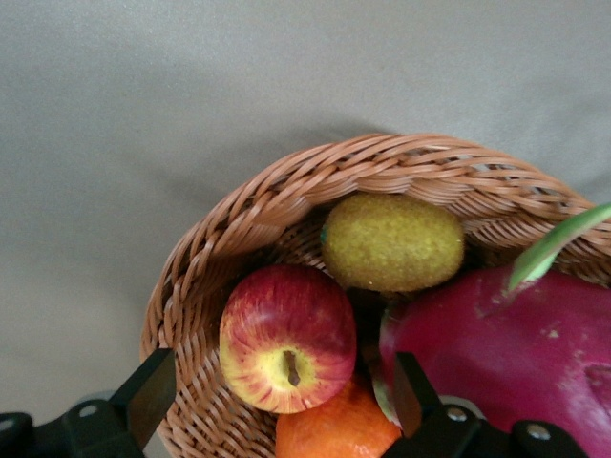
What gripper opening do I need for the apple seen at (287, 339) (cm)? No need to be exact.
I'd put it at 6 cm.
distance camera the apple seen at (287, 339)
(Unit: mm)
Its depth is about 162 mm.
